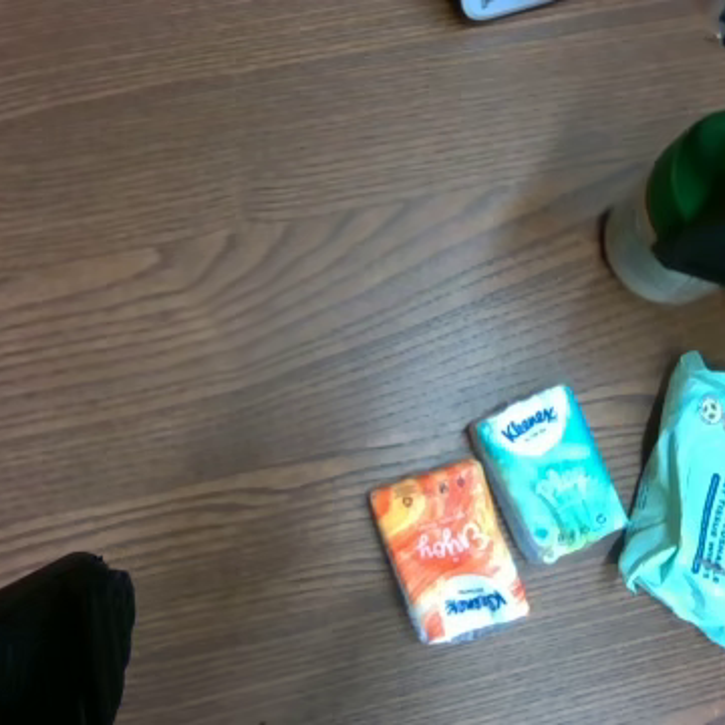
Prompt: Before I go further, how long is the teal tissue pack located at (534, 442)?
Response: 0.072 m.

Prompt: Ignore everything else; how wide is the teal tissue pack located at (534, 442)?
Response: 0.050 m.

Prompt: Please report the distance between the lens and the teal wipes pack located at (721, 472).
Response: 0.316 m.

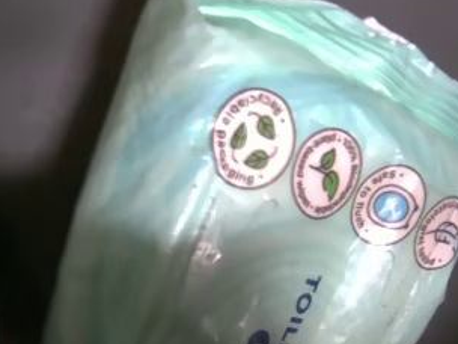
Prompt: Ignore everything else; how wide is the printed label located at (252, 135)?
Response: 0.013 m.

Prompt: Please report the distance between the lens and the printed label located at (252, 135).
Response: 0.073 m.

